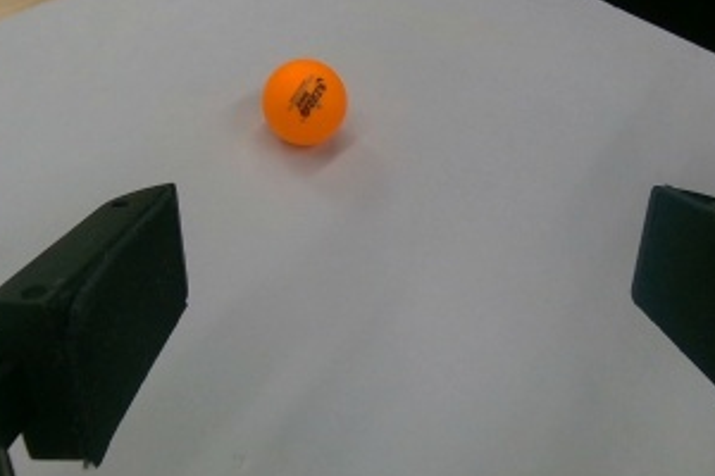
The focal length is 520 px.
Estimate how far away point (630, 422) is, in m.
0.197
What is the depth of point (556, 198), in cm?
26.2
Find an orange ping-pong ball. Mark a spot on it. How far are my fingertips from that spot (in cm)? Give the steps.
Where the fingertips would meet: at (401, 211), depth ≈ 11.2 cm
Orange ping-pong ball: at (303, 89), depth ≈ 22.9 cm
Ahead = object depth − fingertip depth = 22.9 − 11.2 = 11.7 cm
Right of the fingertips ≈ -3.2 cm
Down from the fingertips ≈ -5.2 cm
Total distance = √(ahead² + right² + down²) = √(11.7² + (-3.2)² + (-5.2)²) = 13.2 cm
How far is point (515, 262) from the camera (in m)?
0.233
